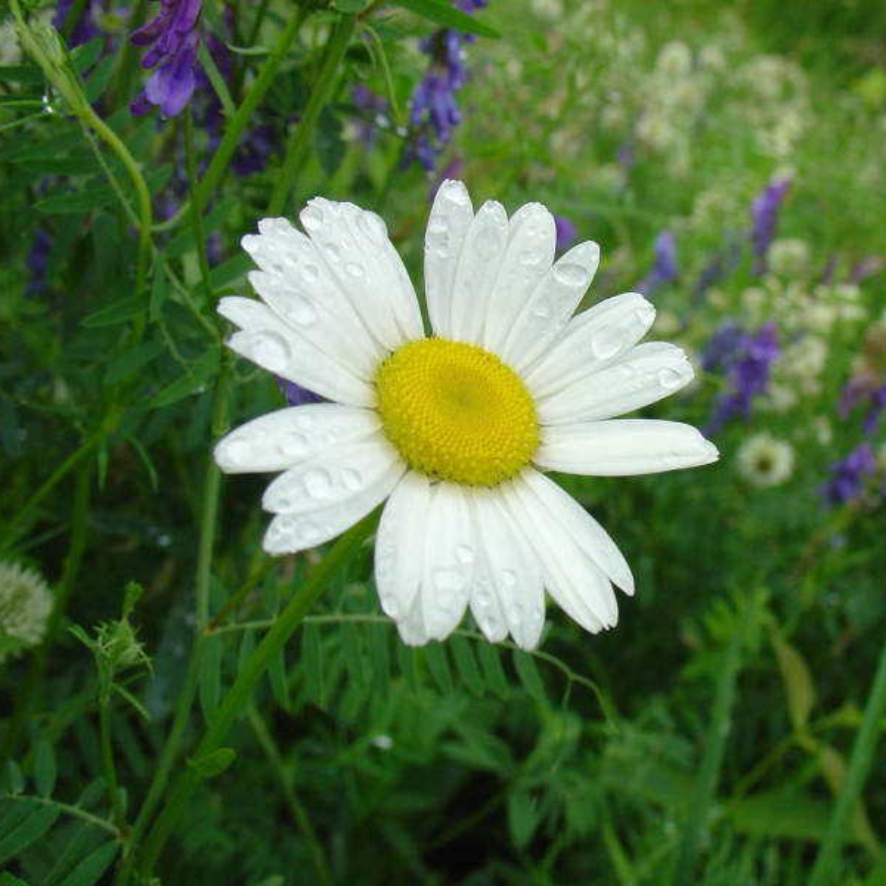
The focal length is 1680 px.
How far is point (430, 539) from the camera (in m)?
0.151
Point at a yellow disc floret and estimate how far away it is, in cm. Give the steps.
Location: (457, 412)
Opposite edges: (381, 363), (527, 459)
Apparent size = √((527 - 381)² + (459 - 363)²) = 175 px
Actual size ≈ 1.7 cm
Distance = focal length · actual size / apparent size = 1680 · 1.7 / 175 = 16.3 cm
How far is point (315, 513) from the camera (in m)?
0.145
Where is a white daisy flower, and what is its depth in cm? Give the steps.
Location: (455, 408)
Opposite edges: (260, 222), (632, 581)
Apparent size = √((632 - 260)² + (581 - 222)²) = 517 px
Actual size ≈ 4.9 cm
Distance = focal length · actual size / apparent size = 1680 · 4.9 / 517 = 15.9 cm
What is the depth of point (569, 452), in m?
0.167
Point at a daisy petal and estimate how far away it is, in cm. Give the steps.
Location: (622, 448)
Opposite edges: (536, 449), (715, 446)
Apparent size = √((715 - 536)² + (449 - 446)²) = 179 px
Actual size ≈ 1.8 cm
Distance = focal length · actual size / apparent size = 1680 · 1.8 / 179 = 16.9 cm
